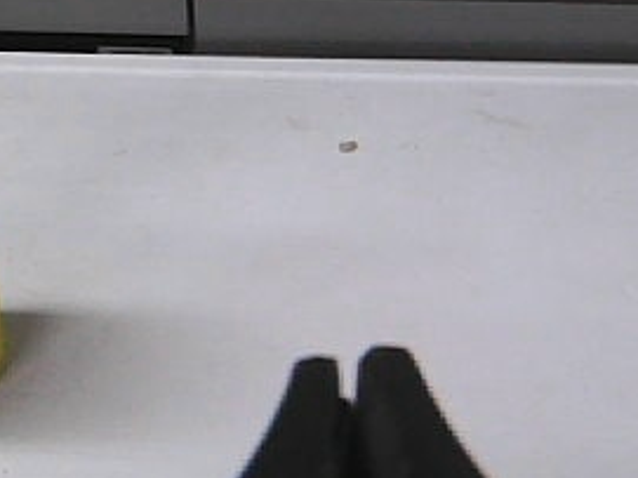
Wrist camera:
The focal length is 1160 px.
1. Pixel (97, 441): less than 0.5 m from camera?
yes
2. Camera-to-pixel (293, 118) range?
0.535 m
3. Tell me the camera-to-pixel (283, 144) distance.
0.514 m
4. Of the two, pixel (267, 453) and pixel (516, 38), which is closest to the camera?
pixel (267, 453)
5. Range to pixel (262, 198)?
0.478 m
